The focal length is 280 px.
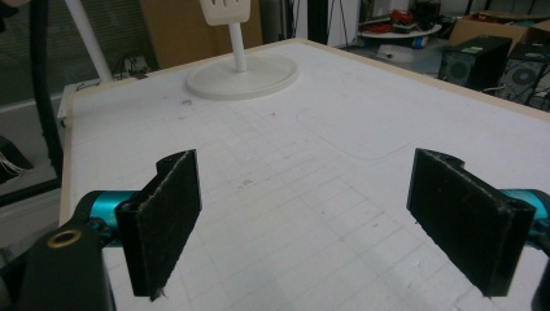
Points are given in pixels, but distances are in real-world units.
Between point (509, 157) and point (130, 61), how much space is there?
2.394 m

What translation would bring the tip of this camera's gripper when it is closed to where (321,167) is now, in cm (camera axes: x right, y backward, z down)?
(4.0, -18.5, 0.7)

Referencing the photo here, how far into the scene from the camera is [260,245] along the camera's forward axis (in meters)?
0.225

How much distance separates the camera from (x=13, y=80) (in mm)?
2184

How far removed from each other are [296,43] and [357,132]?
43.4 centimetres

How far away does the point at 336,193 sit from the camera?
0.264 m

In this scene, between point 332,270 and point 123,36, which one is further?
point 123,36

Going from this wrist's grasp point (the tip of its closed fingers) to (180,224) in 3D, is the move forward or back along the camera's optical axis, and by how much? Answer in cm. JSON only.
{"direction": "back", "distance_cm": 2.6}

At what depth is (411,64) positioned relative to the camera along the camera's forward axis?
7.535 ft

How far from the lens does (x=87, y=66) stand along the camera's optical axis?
2315 millimetres

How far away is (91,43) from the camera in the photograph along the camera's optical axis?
1.939 m

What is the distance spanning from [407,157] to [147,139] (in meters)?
0.322

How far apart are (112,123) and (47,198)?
4.142ft

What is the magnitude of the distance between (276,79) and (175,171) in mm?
417

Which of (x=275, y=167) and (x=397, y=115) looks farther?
(x=397, y=115)

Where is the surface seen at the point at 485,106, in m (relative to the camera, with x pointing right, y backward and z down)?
(0.281, -0.373, -0.064)

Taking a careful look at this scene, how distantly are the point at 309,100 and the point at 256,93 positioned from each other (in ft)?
0.282

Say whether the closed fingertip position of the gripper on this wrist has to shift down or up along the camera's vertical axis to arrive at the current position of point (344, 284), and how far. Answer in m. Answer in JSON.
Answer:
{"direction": "down", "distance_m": 0.083}

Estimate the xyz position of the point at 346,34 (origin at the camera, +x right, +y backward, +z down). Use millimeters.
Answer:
(593, -2310, -994)

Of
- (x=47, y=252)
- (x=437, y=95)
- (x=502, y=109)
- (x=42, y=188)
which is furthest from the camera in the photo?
(x=42, y=188)

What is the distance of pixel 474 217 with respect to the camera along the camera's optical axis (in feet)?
0.232

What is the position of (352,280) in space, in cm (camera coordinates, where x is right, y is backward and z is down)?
(5.4, -19.5, 8.7)

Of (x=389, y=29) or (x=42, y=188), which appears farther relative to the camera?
(x=389, y=29)

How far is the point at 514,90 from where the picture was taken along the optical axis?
139.1cm

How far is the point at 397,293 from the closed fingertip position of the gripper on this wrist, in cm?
13.3

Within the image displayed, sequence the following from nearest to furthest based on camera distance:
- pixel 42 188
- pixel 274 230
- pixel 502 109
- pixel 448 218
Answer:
pixel 448 218, pixel 274 230, pixel 502 109, pixel 42 188

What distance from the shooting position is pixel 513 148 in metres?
0.297
